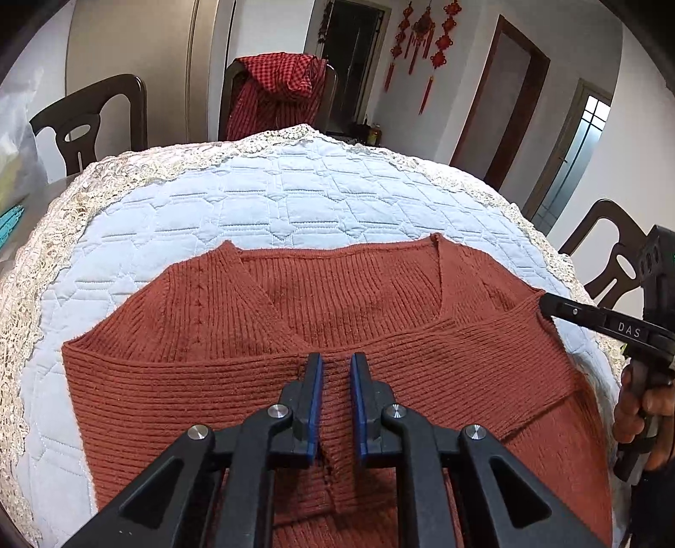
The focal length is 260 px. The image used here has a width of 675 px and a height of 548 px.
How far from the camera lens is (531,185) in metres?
2.127

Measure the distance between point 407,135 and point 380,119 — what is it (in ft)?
2.194

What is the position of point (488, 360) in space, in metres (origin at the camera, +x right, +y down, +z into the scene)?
(0.097, 0.054, 0.142)

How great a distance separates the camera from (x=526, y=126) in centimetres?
186.8

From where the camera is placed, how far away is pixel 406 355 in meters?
0.135

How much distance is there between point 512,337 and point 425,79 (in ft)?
8.859

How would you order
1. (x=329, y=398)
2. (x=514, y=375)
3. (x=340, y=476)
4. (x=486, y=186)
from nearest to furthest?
(x=340, y=476), (x=329, y=398), (x=514, y=375), (x=486, y=186)

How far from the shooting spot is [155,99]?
0.566 meters

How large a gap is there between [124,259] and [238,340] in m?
0.130

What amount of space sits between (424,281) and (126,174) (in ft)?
1.315

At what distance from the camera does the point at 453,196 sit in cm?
35.4

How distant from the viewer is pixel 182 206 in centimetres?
21.5

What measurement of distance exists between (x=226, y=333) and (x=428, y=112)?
8.458ft

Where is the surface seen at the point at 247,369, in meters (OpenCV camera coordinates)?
(-0.042, 0.044, 0.111)

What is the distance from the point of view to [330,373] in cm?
11.9

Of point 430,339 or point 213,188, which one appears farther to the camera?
point 213,188

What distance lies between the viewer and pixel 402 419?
7.1 cm

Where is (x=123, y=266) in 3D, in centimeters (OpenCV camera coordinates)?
(-16.3, -0.9, 15.2)

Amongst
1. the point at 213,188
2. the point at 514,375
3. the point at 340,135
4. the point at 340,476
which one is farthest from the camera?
the point at 340,135

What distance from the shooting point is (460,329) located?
0.520 ft

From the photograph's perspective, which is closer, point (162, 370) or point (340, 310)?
point (162, 370)

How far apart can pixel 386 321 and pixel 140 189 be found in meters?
0.295

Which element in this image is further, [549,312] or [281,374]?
[549,312]
